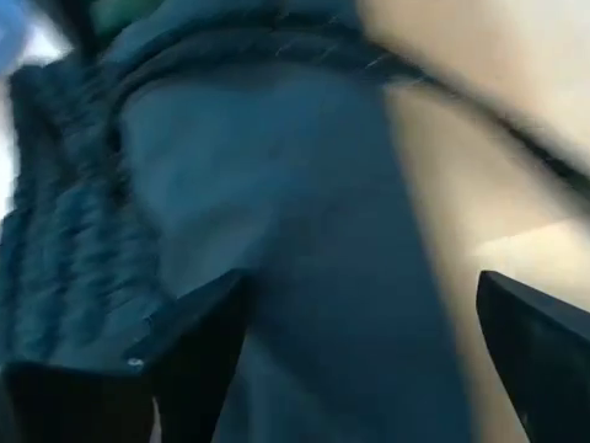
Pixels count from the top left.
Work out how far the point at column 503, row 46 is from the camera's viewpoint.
Roughly 13.5 centimetres.

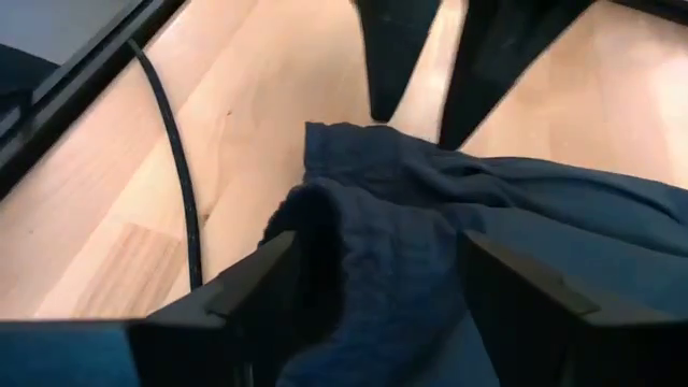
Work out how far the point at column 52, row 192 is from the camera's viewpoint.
Roughly 17.3 centimetres.

